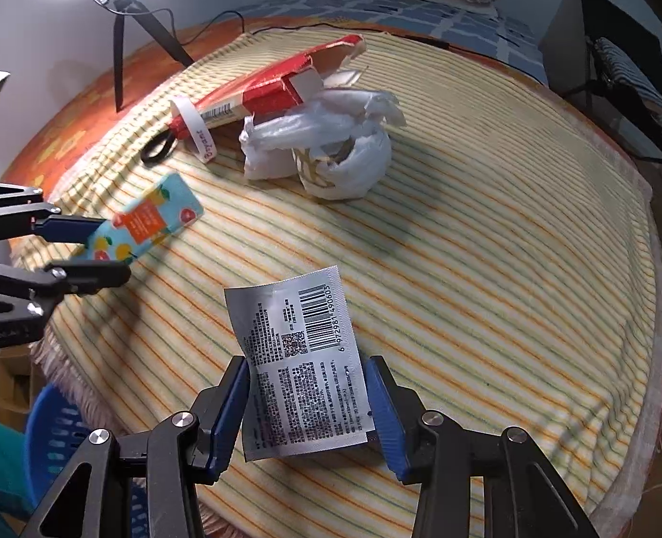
The range from the camera to the white printed sachet at 301,365 is 10.8 centimeters.
Relative to the camera, the striped cloth at 481,256 sits at a depth of 15.3 centimeters.
The straight-line distance between the striped cloth at 481,256 and the surface at 199,121 is 19.6 centimeters.
The camera is separated from the surface at 276,224 by 16.4 centimeters.
Straight-line distance, the surface at 273,313 to the surface at 416,226: 9.5 centimeters.
The distance from the camera to the surface at 416,226 is 16.1 centimeters.
